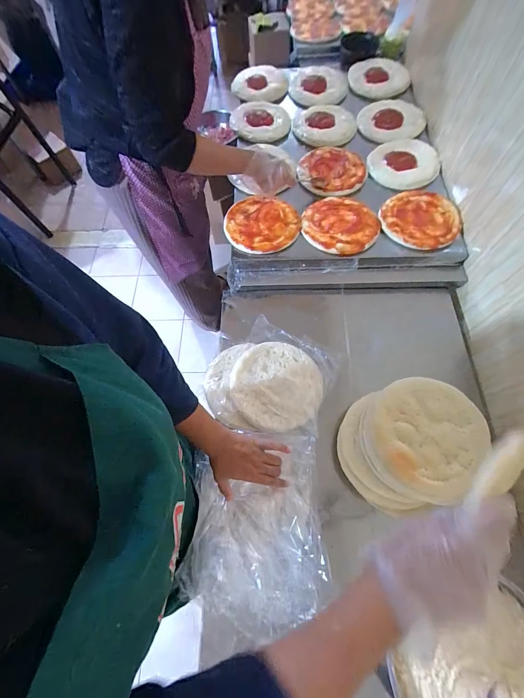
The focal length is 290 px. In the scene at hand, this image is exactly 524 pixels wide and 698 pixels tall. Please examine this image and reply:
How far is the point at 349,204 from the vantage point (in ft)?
2.673

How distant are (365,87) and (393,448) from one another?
4.204 ft

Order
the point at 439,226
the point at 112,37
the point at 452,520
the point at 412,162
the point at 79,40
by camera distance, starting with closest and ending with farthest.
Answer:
1. the point at 452,520
2. the point at 112,37
3. the point at 79,40
4. the point at 439,226
5. the point at 412,162

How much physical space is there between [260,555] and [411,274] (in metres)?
0.735

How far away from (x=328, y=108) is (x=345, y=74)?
31.7cm

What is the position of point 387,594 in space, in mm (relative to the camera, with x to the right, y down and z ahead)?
(111, 218, 260)

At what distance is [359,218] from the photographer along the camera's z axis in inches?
30.77

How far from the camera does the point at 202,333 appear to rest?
158.4cm

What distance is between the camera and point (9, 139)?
1861mm

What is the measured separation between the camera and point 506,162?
0.644 metres

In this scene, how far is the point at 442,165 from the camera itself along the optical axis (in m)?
0.867

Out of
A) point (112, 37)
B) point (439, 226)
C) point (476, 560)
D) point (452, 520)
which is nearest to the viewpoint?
point (476, 560)

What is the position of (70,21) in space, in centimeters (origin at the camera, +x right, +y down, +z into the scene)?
(-33.8, -57.8, 51.7)

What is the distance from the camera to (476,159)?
738 millimetres

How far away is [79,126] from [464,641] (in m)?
1.250

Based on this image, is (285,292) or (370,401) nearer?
(370,401)

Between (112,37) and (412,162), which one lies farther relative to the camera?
(412,162)

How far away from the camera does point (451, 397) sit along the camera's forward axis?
543mm

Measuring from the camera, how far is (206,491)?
57.1 centimetres

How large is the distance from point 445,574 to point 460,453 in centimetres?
31.2

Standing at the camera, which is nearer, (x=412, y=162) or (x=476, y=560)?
(x=476, y=560)

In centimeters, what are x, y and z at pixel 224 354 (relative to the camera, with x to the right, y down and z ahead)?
(-9.0, 1.2, 70.1)

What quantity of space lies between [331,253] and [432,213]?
1.025 feet
